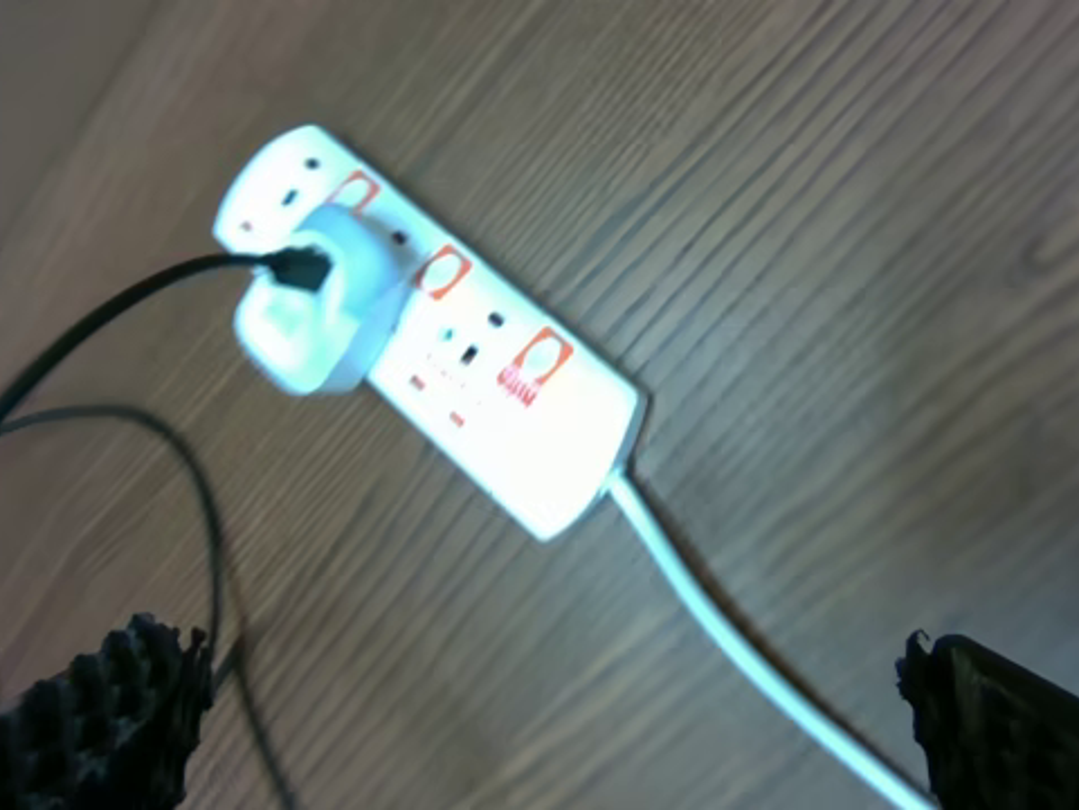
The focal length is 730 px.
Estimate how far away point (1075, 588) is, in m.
0.245
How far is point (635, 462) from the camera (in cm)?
29.1
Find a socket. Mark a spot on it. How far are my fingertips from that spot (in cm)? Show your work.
Where the fingertips would meet: pixel (570, 669), depth ≈ 9.5 cm
Socket: pixel (495, 381), depth ≈ 28.1 cm
Ahead = object depth − fingertip depth = 28.1 − 9.5 = 18.6 cm
Right of the fingertips ≈ -2.9 cm
Down from the fingertips ≈ -4.2 cm
Straight-line distance = √(ahead² + right² + down²) = √(18.6² + (-2.9)² + (-4.2)²) = 19.3 cm
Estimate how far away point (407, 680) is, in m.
0.319
